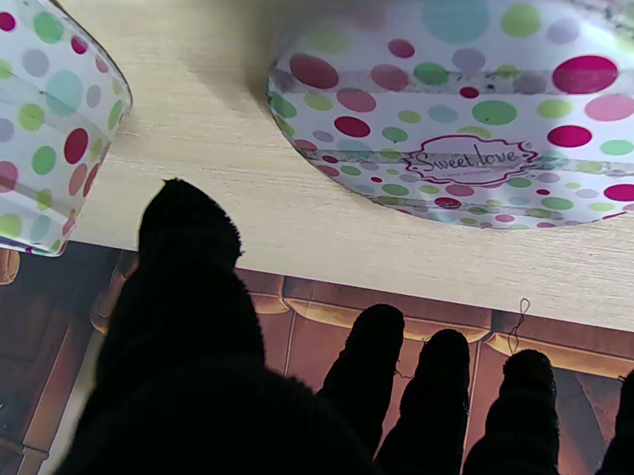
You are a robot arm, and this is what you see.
From the camera's viewpoint, the farther of the surface at (x=261, y=90) and the lid at pixel (x=494, y=101) is the surface at (x=261, y=90).
In this image, the depth of the surface at (x=613, y=30) is roughly 7 centimeters.
The vector from the lid at pixel (x=494, y=101) to the surface at (x=58, y=95) has a length of 13 centimeters.
